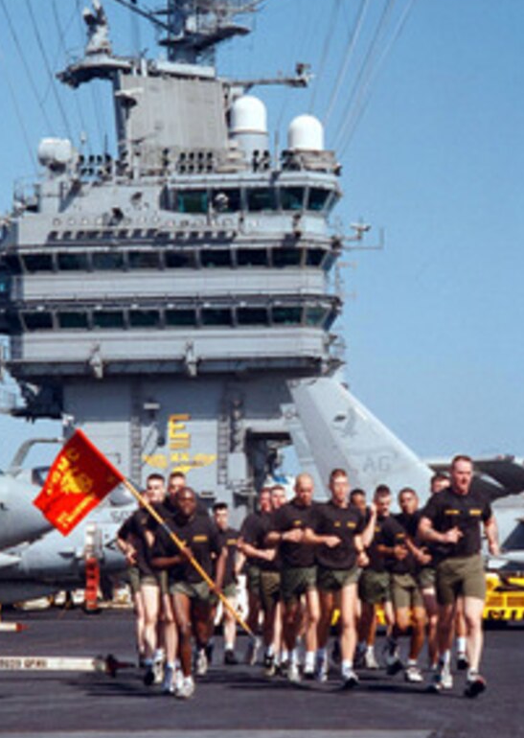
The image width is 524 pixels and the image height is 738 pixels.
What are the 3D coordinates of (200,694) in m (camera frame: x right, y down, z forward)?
(-0.59, 3.13, 17.89)

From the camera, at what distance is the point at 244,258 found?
63846 mm

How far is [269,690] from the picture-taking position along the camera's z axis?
59.8ft

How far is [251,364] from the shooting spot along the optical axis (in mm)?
64624

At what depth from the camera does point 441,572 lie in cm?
1803

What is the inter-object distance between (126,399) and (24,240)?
6783 mm

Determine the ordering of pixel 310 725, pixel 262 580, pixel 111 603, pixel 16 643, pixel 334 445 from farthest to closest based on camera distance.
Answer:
pixel 111 603 → pixel 334 445 → pixel 16 643 → pixel 262 580 → pixel 310 725

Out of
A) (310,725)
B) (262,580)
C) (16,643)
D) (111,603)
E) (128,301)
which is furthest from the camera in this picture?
(128,301)

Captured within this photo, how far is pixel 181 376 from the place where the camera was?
65.9 m

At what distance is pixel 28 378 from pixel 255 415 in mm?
8346

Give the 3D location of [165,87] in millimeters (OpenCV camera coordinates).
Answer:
(-3631, -10552, 69875)

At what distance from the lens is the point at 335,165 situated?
217 ft

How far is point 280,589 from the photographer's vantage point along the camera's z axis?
20.3 m

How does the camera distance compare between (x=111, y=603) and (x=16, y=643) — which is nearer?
(x=16, y=643)

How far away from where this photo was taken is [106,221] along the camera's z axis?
6436 centimetres

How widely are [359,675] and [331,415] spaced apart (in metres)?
20.9

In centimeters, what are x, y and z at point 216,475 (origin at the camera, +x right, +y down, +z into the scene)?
(-162, 375, 6543)

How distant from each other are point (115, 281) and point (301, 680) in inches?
1796

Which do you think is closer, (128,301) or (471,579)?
(471,579)

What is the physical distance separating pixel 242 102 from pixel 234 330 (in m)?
8.40

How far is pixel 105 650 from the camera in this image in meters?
26.5

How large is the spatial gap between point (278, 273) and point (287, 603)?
148 feet

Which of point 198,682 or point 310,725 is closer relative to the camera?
point 310,725
